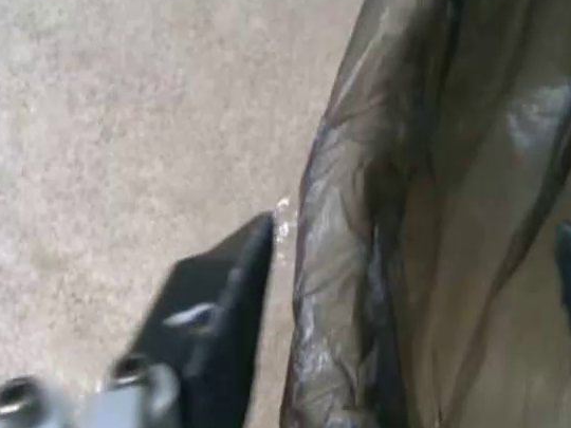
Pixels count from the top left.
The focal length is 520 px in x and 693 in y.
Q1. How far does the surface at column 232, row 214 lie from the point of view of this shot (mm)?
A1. 375

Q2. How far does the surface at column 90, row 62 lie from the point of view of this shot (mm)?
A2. 434

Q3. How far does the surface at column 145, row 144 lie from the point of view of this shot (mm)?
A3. 400

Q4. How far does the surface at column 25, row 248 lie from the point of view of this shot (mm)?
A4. 363

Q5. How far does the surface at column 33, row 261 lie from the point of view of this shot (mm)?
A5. 359

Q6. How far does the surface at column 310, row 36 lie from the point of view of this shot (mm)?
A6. 453

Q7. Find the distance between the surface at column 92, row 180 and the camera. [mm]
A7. 386

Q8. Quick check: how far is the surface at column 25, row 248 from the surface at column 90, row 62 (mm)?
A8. 129

